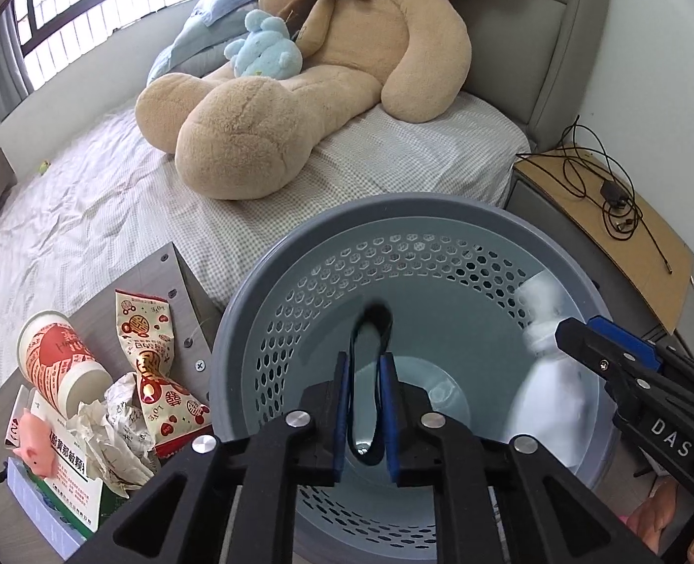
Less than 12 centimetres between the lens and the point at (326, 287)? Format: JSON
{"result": false}

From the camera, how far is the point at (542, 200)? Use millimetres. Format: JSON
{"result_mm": 511}

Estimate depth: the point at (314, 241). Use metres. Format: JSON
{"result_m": 0.219}

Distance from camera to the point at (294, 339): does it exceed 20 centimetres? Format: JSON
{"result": true}

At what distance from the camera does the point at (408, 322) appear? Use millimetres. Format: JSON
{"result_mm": 333}

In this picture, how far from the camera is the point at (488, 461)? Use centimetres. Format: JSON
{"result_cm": 6.2}

